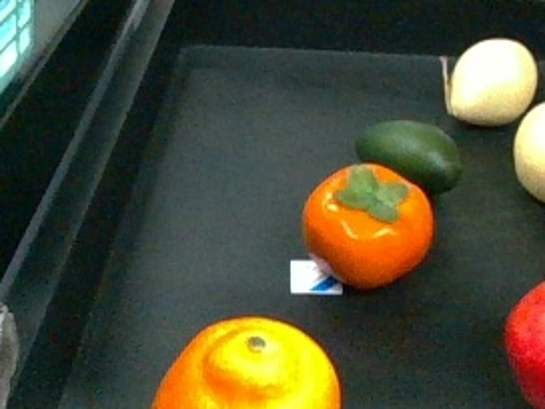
(1) Please tell me the depth of the spot at 251,233 as seen from the camera.
Solution: I'd say 66.5 centimetres.
(2) What distance separates the spot at 229,263 from the camera?
Solution: About 63.3 centimetres.
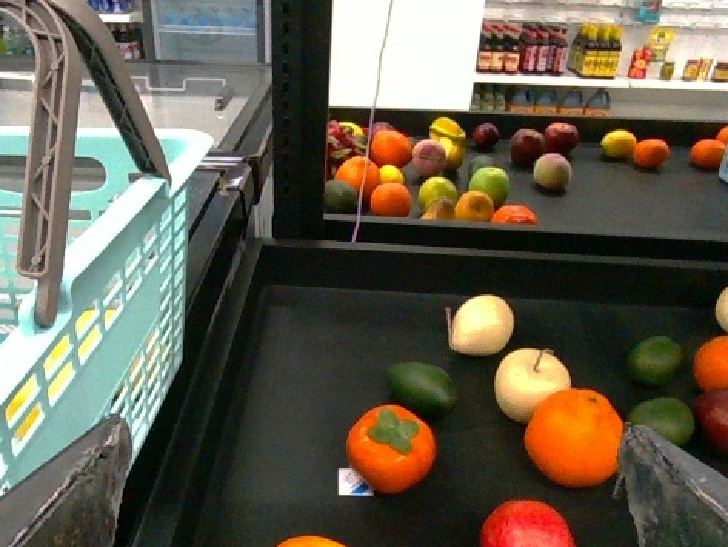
(3) Please tell me the depth of the grey handle located at 53,167 as seen from the camera.
Solution: I'd say 22.4 centimetres.
(4) What distance separates the spot at 404,516 from the camera?
Solution: About 58.4 centimetres.
